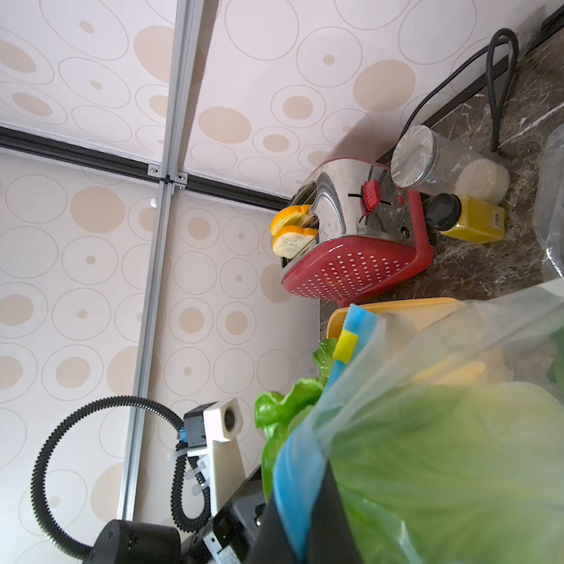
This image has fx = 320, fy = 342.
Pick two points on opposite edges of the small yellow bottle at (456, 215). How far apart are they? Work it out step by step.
Real size: about 11.0 cm
Edges: (427, 208), (504, 228)
Size in the image = sqrt((504 - 427)^2 + (228 - 208)^2) = 80 px
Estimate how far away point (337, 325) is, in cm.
65.5
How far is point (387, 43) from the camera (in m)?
0.474
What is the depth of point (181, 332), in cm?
75.9
